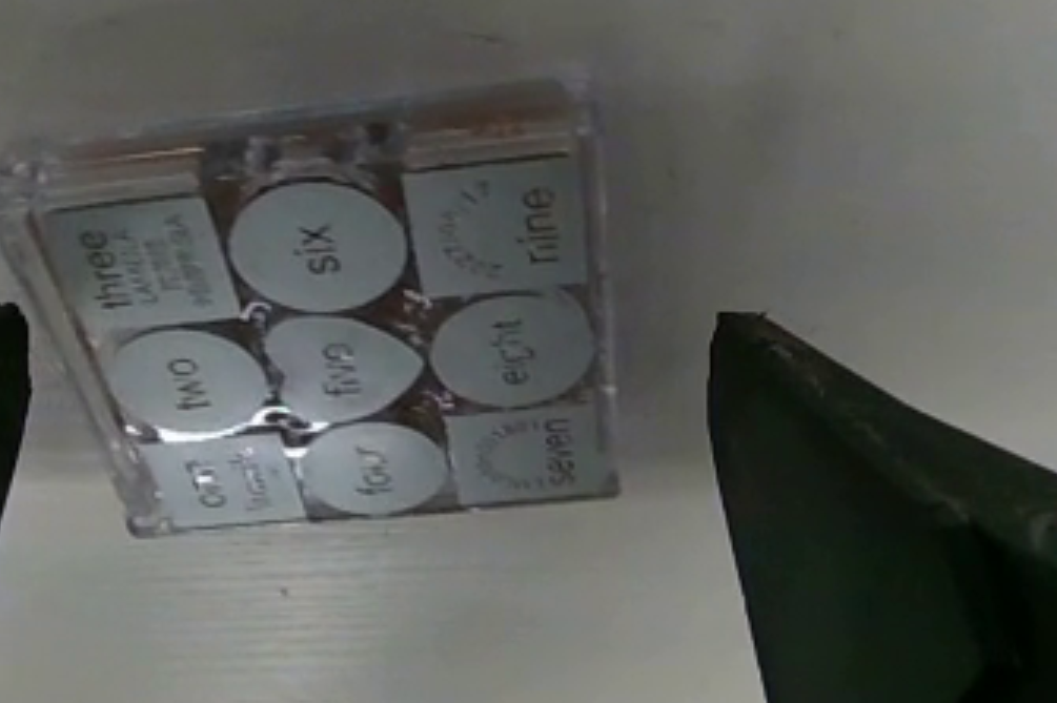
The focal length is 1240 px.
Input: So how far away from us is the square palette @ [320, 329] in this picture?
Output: 148 mm
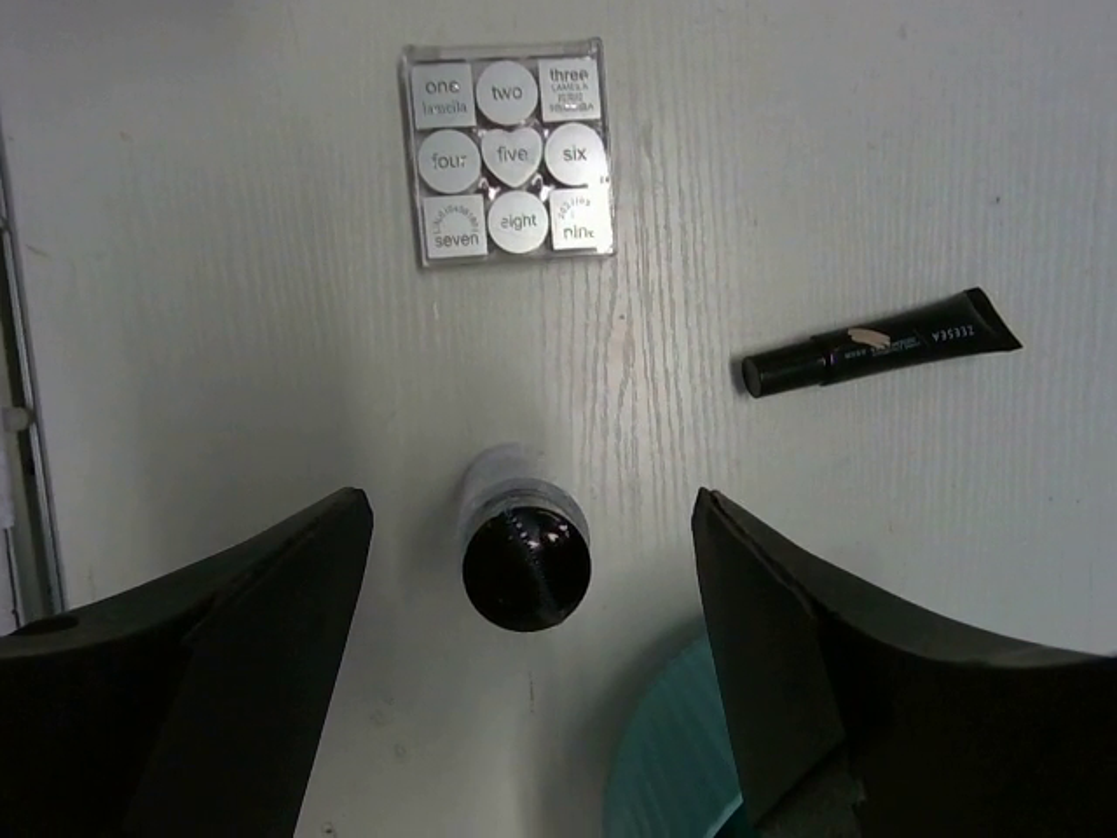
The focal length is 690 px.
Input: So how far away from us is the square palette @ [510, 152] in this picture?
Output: 222 mm
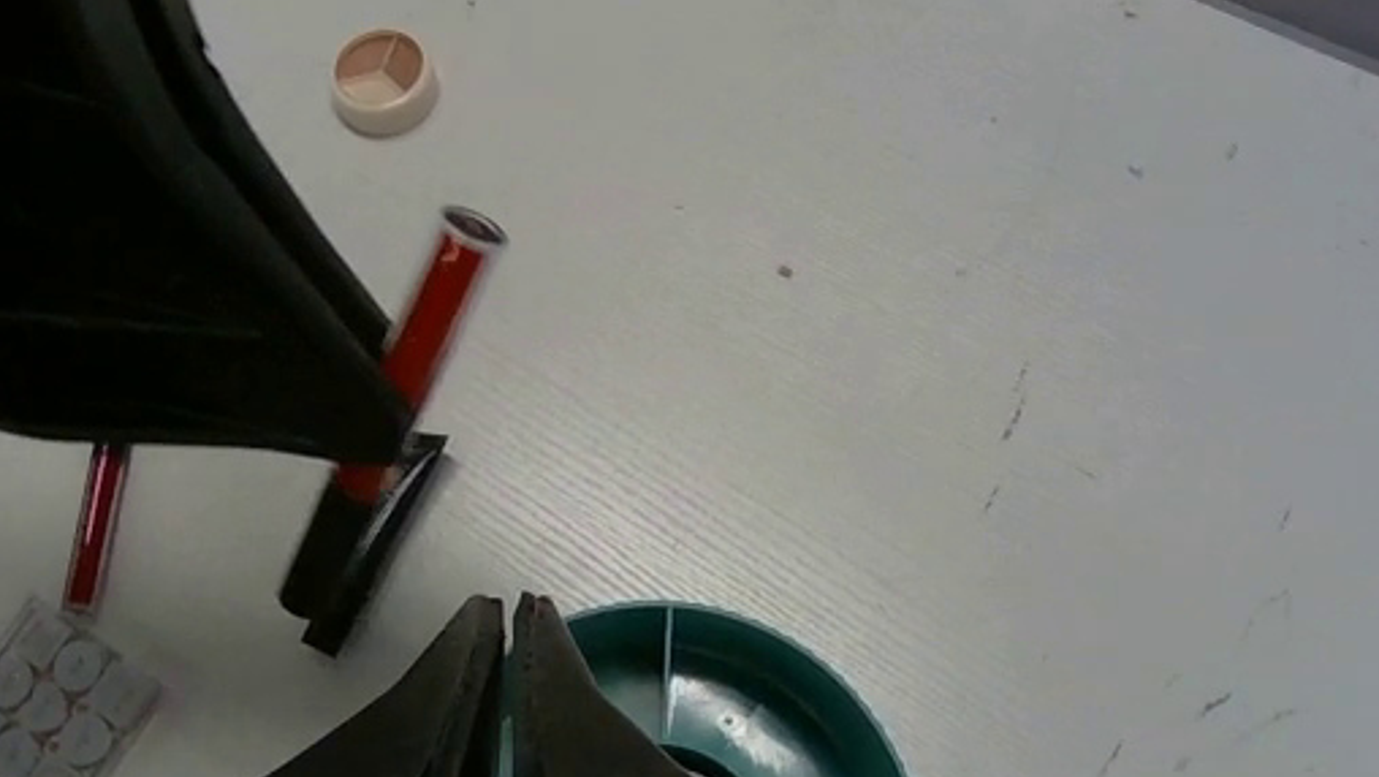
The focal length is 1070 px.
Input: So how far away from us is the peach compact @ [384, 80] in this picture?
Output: 488 mm
